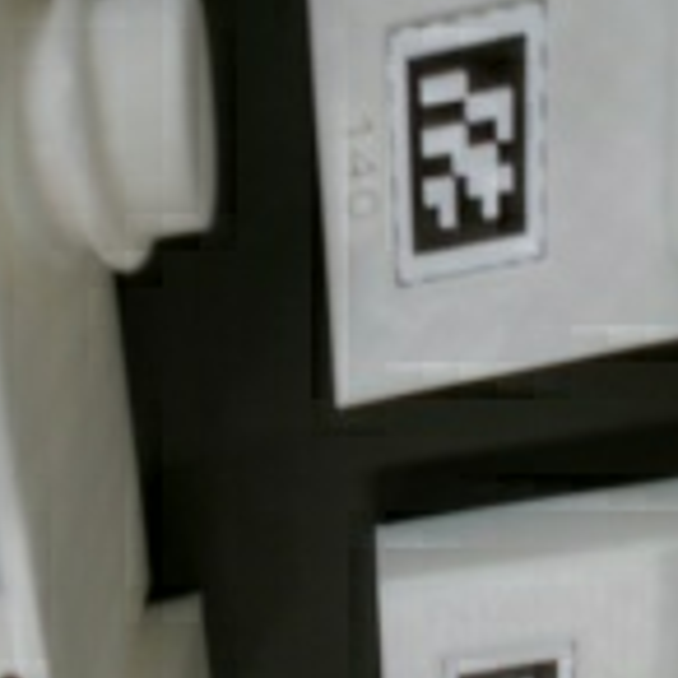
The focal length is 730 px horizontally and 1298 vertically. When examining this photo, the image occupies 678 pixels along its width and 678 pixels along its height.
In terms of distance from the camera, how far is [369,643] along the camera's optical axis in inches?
6.27

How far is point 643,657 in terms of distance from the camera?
0.476 ft

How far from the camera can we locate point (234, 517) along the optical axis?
0.501 feet

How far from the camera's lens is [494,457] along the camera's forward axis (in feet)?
0.490

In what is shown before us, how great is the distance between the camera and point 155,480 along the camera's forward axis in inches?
5.94

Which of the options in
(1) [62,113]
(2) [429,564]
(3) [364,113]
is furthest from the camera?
(2) [429,564]

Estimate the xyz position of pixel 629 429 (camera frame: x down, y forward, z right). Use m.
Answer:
(0.010, 0.148, 0.059)

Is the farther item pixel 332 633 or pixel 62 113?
pixel 332 633

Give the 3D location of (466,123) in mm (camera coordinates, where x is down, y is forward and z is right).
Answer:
(-21, 124, 22)

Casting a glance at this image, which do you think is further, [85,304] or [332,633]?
[332,633]

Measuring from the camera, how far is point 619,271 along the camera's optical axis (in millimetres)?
129

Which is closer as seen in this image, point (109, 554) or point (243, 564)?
point (109, 554)

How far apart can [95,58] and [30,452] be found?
0.106 feet

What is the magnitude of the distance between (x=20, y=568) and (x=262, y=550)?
0.059 meters

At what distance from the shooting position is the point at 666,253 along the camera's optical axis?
12.8cm

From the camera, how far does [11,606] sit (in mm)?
104

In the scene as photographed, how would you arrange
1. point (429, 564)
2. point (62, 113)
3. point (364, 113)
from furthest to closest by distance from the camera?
point (429, 564) → point (364, 113) → point (62, 113)

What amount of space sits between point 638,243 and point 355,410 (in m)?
0.056

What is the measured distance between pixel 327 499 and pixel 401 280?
0.036 meters

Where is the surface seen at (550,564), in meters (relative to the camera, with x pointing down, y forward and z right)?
(0.025, 0.142, 0.041)

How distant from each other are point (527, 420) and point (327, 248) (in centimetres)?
4.8

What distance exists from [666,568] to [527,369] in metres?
0.034

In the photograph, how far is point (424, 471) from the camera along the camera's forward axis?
15.0cm
